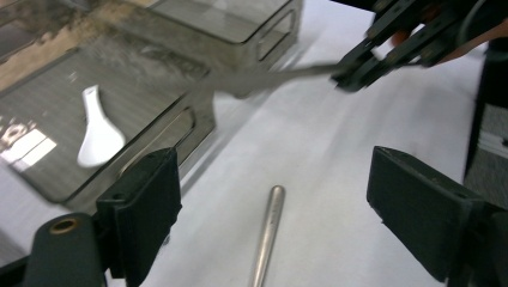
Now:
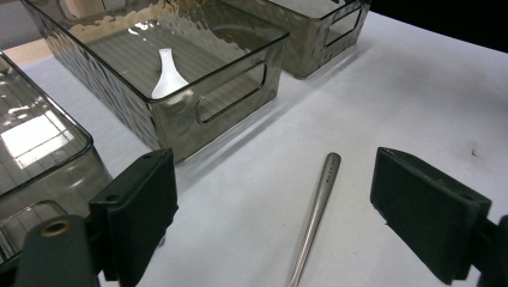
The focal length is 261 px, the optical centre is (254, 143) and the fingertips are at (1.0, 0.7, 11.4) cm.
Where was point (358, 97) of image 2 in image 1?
[302, 110]
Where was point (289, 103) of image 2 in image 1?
[230, 131]
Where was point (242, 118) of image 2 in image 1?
[183, 160]
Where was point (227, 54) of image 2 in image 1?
[157, 83]
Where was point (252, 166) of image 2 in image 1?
[195, 218]
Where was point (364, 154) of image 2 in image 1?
[310, 181]
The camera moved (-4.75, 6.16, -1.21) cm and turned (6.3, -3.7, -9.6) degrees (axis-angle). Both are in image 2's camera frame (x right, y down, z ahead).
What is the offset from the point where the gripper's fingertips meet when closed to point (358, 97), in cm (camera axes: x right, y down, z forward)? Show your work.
In image 1: (302, 110)
Lens distortion: small
Without the rotation = (302, 110) rotated by (-6.3, 3.7, 9.6) degrees = (322, 148)
Shift in y = 148 - 97 = 51 px
Pixels from centre = 148 - 143 = 5 px
Depth = (focal length * move down - pixels from centre * move ahead) / shift = (261 * 6.16 - 5 * (-1.21)) / 51 = (1607.76 - (-6.05)) / 51 = 1613.81 / 51 = 31.6 cm
Right of the camera ≈ 12.7 cm
Down from the camera ≈ -5.7 cm
Offset = (right, down, depth) - fingertips = (12.7, -5.7, 31.6) - (1.0, 0.7, 11.4) = (11.7, -6.4, 20.2) cm
Is that point where the fingertips would close? no
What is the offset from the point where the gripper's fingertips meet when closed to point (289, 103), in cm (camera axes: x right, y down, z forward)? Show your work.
In image 1: (230, 131)
Lens distortion: small
Without the rotation = (230, 131) rotated by (-6.3, 3.7, 9.6) degrees = (247, 157)
Shift in y = 157 - 103 = 54 px
Pixels from centre = 157 - 143 = 14 px
Depth = (focal length * move down - pixels from centre * move ahead) / shift = (261 * 6.16 - 14 * (-1.21)) / 54 = (1607.76 - (-16.94)) / 54 = 1624.7 / 54 = 30.1 cm
Right of the camera = (x - centre x) * depth / focal length = (289 - 254) * 30.1 / 261 = 4.0 cm
Down from the camera = (y - centre y) * depth / focal length = (103 - 143) * 30.1 / 261 = -4.6 cm
Offset = (right, down, depth) - fingertips = (4.0, -4.6, 30.1) - (1.0, 0.7, 11.4) = (3.0, -5.3, 18.7) cm
Is that point where the fingertips would close? no
